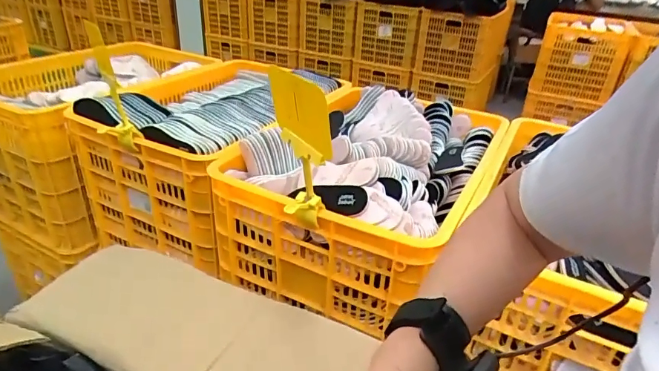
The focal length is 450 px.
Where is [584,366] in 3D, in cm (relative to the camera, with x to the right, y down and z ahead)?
(33.8, 24.1, 59.2)

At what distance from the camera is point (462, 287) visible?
34.1cm

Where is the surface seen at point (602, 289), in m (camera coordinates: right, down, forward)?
(0.325, 0.124, 0.530)

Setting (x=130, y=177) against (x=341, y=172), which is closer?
(x=341, y=172)

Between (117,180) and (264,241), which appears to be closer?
(264,241)

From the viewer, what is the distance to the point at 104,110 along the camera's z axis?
0.891 metres

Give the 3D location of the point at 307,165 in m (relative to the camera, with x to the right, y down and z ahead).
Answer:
(-0.030, -0.028, 0.617)

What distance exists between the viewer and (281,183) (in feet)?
2.514

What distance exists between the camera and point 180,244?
93.9 centimetres

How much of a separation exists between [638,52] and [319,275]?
2.424m

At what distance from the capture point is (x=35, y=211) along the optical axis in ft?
3.565

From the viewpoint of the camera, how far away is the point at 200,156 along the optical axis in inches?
31.41

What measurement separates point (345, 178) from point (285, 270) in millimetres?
195

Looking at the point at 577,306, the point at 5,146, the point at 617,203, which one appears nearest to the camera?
the point at 617,203

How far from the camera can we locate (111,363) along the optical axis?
1.749ft

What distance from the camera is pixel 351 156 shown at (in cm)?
78.2

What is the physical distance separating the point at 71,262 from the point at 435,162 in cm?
92.9

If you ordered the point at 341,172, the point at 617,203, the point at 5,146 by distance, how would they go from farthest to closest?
1. the point at 5,146
2. the point at 341,172
3. the point at 617,203

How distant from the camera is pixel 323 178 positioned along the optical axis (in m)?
0.716

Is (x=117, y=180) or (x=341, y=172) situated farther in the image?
(x=117, y=180)

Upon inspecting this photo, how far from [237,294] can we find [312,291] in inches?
7.73

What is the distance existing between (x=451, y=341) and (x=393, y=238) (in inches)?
11.69

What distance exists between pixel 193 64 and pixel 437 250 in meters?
0.996
